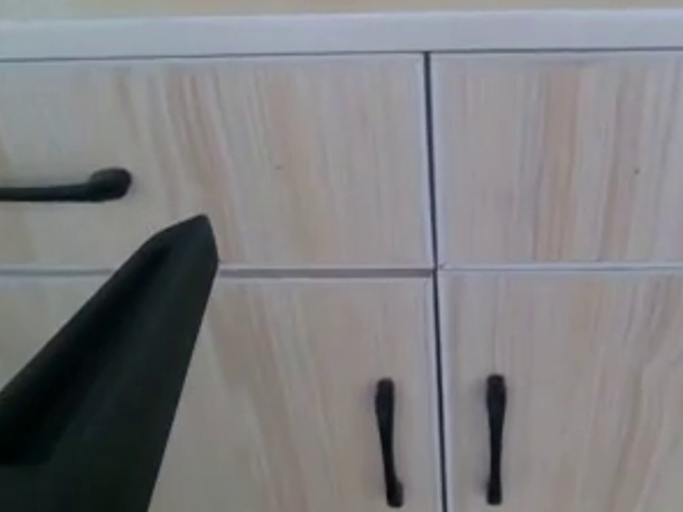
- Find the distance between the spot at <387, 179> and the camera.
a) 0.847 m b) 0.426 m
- b
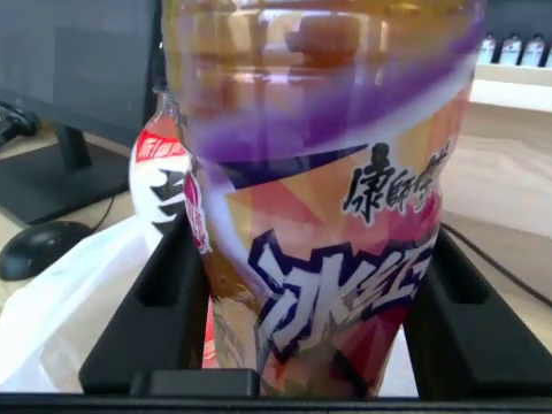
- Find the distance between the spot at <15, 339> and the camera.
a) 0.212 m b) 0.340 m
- a
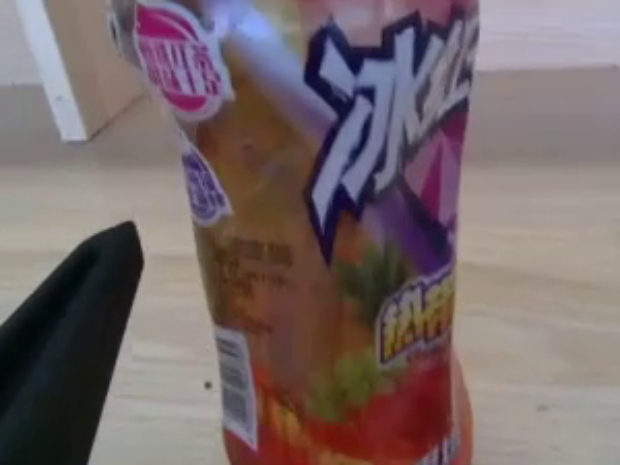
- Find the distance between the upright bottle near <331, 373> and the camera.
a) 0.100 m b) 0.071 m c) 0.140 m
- c
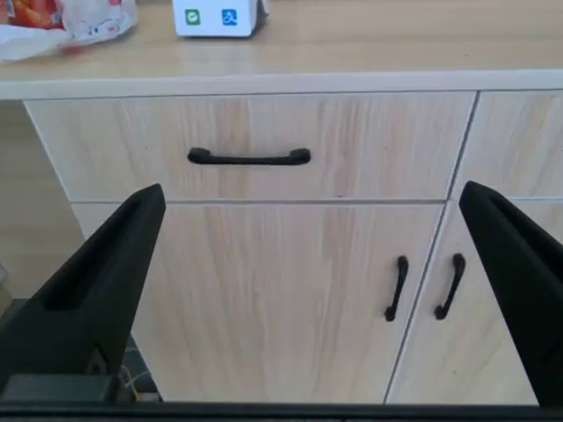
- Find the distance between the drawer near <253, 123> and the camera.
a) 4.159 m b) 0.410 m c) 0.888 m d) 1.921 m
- b
